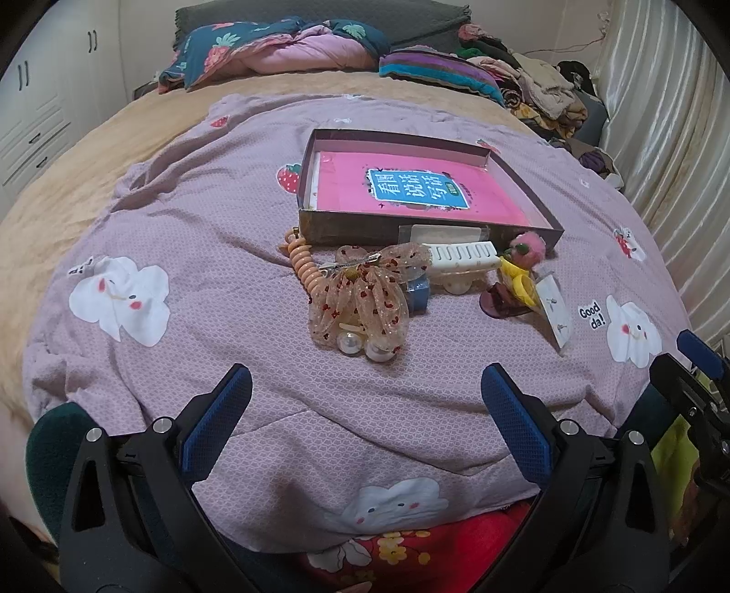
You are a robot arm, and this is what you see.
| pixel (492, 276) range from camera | 10.5 inches |
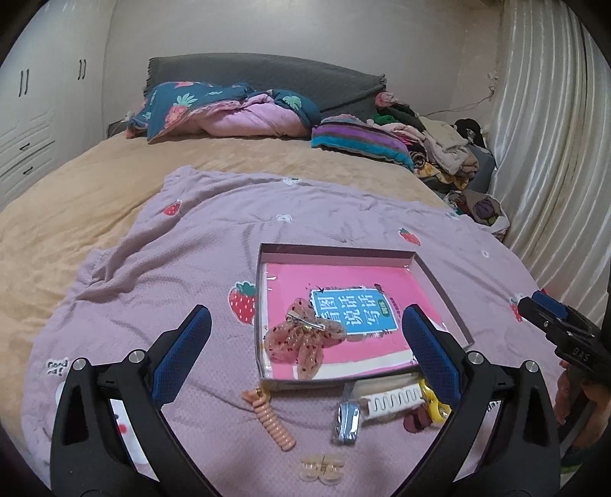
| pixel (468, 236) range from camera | 24.7 inches |
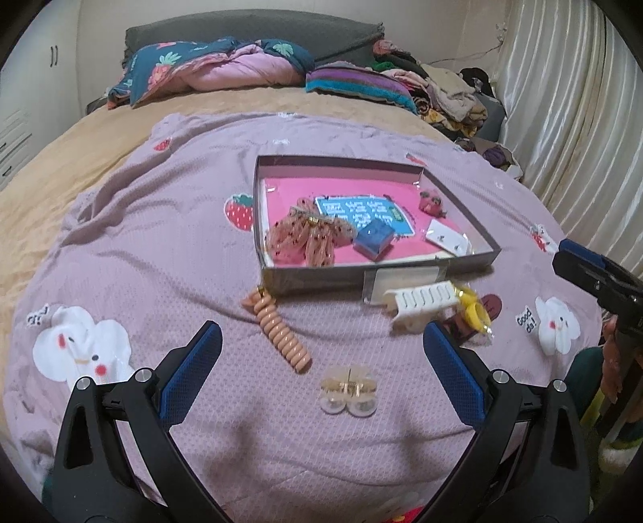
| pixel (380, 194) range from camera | 14.9 inches |
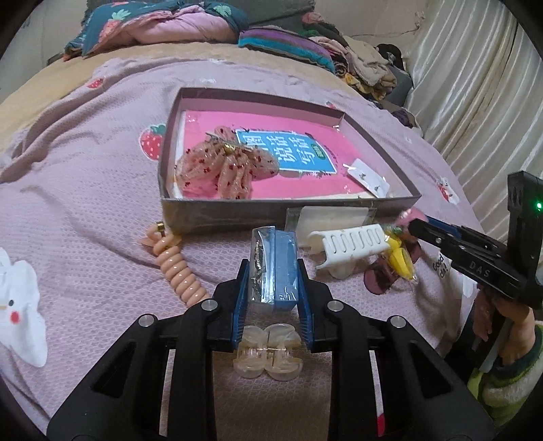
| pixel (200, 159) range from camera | 6.4 inches |
